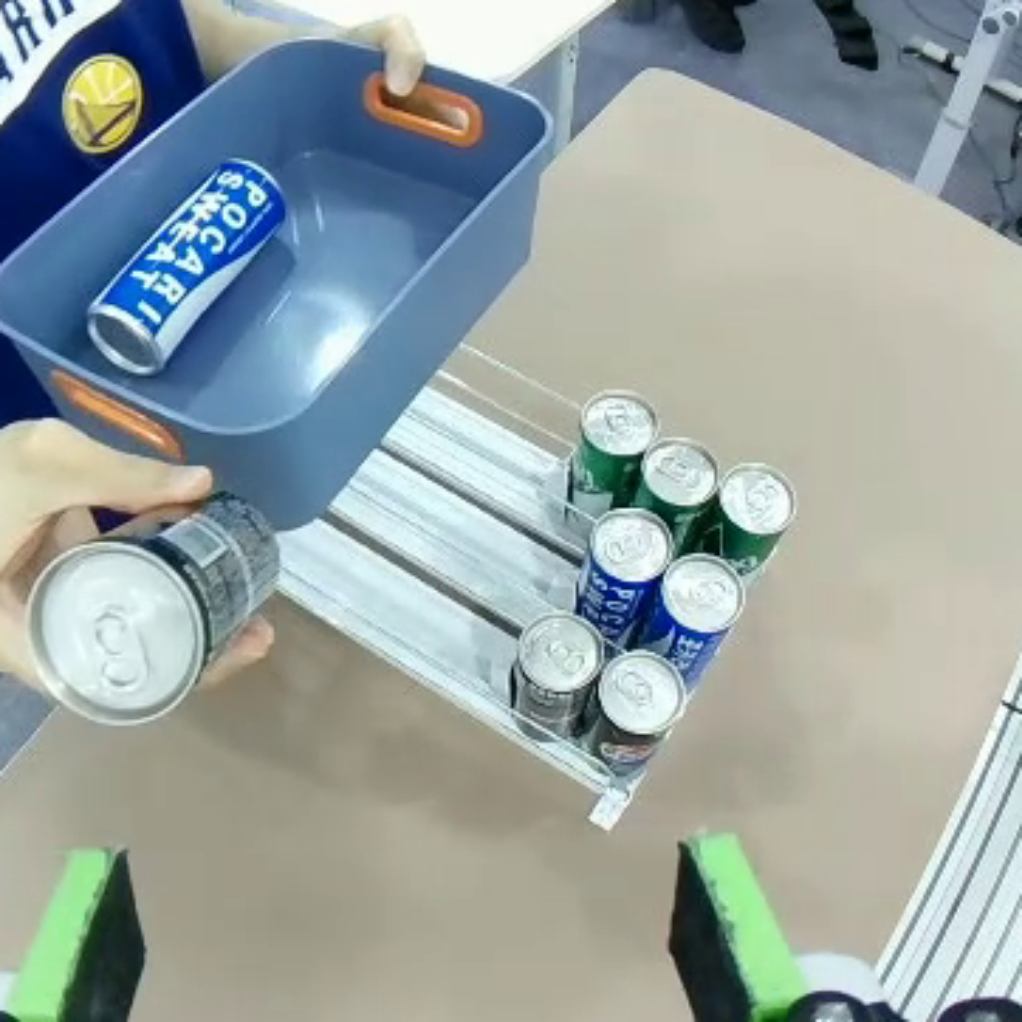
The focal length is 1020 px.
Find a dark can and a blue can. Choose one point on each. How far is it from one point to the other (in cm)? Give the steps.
Dark can: pixel (557, 664), depth ≈ 60.0 cm
Blue can: pixel (218, 227), depth ≈ 56.6 cm
Difference in the image plane ≈ 32.4 cm
Depth difference = 60.0 - 56.6 = 3.4 cm
Distance = √(difference in the image plane² + depth difference²) = √(32.4² + 3.4²) = 32.6 cm
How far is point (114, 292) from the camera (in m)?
0.539
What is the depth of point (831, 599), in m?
0.744
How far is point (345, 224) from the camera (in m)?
0.641
